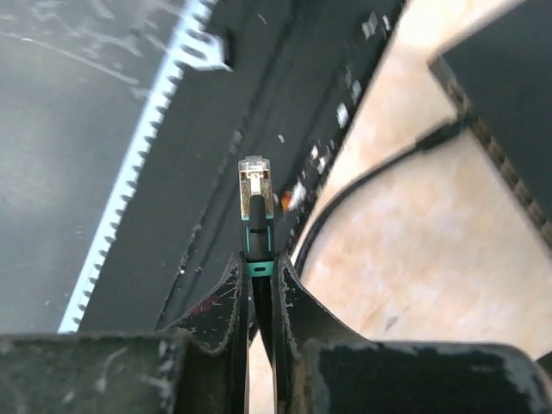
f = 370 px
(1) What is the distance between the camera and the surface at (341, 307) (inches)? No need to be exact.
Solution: It's roughly 10in from the lens.
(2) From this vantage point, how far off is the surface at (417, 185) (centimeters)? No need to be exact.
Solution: Roughly 24cm.
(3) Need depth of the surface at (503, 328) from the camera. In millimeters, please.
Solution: Somewhere near 239mm.
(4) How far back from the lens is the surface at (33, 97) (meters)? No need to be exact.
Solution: Close to 0.26m.
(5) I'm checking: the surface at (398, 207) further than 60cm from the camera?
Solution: no
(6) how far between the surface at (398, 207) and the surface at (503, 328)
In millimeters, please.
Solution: 103mm or so.
